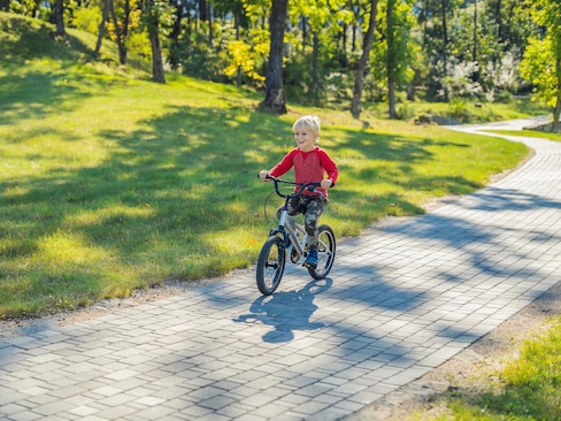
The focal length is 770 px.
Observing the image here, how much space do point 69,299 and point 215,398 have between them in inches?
110

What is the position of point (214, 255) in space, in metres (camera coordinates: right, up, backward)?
(-0.80, -0.55, -9.22)

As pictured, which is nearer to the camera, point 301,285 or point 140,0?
point 301,285

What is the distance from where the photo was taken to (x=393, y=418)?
15.7 ft

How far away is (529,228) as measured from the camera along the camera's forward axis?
11935 millimetres

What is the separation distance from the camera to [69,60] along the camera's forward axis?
34.4m

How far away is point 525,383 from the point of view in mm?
5252

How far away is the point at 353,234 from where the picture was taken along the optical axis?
36.4 feet

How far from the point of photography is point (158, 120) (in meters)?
22.8

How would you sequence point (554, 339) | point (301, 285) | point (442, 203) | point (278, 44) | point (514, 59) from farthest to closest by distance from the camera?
point (514, 59)
point (278, 44)
point (442, 203)
point (301, 285)
point (554, 339)

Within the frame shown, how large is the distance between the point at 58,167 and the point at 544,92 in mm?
37542

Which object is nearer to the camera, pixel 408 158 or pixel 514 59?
pixel 408 158

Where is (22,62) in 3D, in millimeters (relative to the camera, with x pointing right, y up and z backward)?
(-10605, 6072, -31167)

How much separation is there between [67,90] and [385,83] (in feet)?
90.3

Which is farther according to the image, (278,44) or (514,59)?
(514,59)

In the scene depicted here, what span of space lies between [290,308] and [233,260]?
1.85m

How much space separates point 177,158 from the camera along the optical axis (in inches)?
674

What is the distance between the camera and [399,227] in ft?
38.9

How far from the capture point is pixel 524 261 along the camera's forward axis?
31.5 ft

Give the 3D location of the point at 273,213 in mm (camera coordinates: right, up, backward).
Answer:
(-121, -46, -12353)

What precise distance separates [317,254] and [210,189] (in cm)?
576

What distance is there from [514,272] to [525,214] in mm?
4505

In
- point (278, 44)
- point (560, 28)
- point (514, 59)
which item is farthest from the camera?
point (514, 59)
